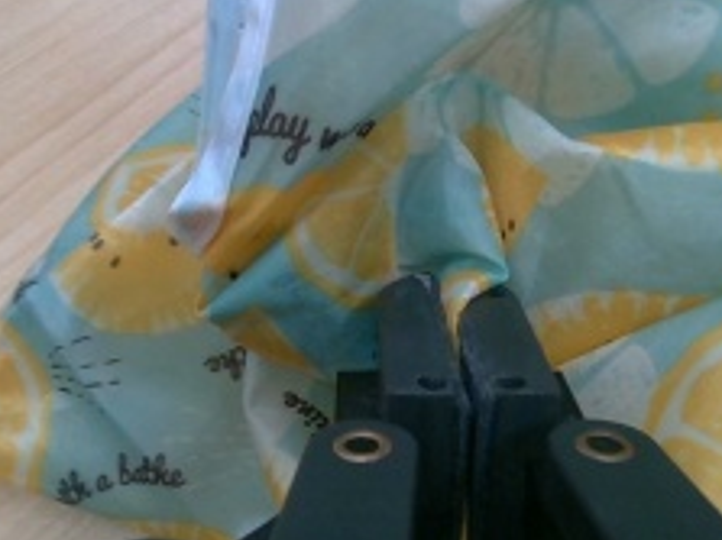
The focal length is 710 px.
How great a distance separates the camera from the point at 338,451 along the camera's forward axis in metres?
0.070

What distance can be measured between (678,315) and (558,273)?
0.021m

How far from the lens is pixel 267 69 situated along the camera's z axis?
9.8 centimetres

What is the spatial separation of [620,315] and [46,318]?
101 mm

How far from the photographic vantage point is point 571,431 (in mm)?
73

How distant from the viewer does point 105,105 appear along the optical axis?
20.2 cm

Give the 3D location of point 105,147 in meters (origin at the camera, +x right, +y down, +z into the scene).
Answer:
(-0.070, -0.034, 0.194)

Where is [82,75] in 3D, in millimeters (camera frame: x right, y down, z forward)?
(-82, -57, 210)

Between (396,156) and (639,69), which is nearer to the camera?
(396,156)

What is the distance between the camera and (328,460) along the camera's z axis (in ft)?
0.224

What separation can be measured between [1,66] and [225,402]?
0.151 meters

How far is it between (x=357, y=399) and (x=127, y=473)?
2.36 inches

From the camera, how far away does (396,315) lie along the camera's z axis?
0.095 metres

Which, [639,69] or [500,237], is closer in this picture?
[500,237]

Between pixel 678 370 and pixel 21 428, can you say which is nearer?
pixel 678 370

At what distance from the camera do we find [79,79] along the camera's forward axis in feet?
0.686

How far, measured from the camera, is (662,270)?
0.113 meters

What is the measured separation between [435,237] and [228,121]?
36 mm

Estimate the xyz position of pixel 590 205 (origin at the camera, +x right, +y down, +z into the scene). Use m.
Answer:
(0.037, -0.010, 0.112)

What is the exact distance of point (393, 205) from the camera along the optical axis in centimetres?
11.3

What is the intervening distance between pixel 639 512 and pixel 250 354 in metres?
0.075
